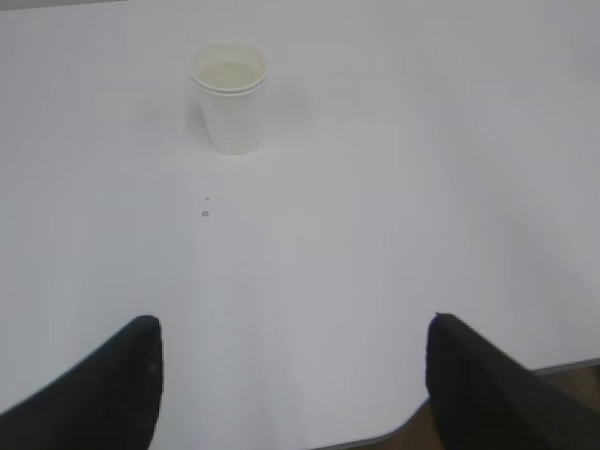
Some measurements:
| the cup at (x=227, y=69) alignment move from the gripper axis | 6 centimetres to the left, then 4 centimetres up |
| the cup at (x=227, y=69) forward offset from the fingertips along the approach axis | 38 centimetres |
